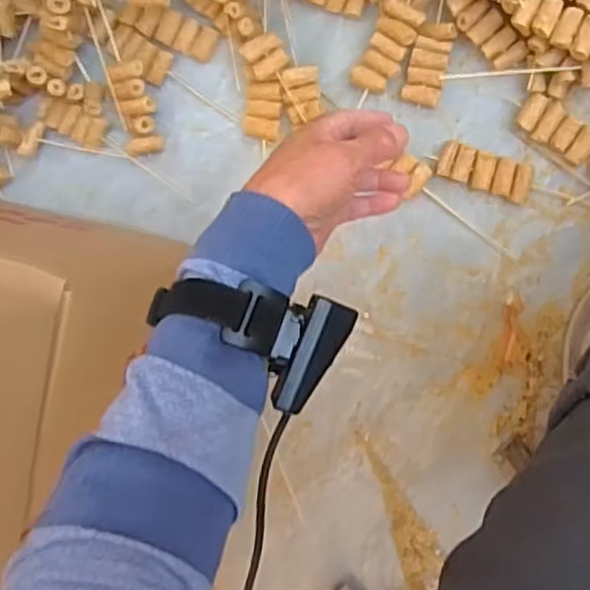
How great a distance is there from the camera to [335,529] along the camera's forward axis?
0.769 metres

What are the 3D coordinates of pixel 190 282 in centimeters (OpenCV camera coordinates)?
(-5.2, -1.0, 39.1)

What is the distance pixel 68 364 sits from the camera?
0.570m

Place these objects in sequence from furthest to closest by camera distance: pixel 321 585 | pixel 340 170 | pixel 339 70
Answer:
pixel 321 585
pixel 339 70
pixel 340 170

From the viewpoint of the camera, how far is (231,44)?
718 mm

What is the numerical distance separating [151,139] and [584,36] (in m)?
0.462

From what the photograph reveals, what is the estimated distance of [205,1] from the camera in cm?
71.8

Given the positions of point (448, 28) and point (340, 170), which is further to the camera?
point (448, 28)

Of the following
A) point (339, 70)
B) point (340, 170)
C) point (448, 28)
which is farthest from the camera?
point (339, 70)

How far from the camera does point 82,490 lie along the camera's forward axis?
1.129ft

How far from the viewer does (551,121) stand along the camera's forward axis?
61.0 centimetres

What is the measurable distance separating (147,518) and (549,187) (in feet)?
1.544

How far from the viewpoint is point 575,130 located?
60.4cm

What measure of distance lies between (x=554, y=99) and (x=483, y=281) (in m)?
0.196

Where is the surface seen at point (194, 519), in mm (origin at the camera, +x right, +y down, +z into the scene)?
(-42, 102, 361)

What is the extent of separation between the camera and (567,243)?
0.636 m

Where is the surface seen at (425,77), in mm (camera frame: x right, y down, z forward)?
(130, -218, 649)

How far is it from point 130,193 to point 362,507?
1.383ft

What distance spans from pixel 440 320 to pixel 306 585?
0.321m

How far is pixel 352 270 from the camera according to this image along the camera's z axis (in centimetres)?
72.5

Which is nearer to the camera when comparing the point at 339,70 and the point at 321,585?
the point at 339,70

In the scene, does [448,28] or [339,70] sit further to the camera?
[339,70]

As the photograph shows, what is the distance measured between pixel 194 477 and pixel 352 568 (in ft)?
1.542
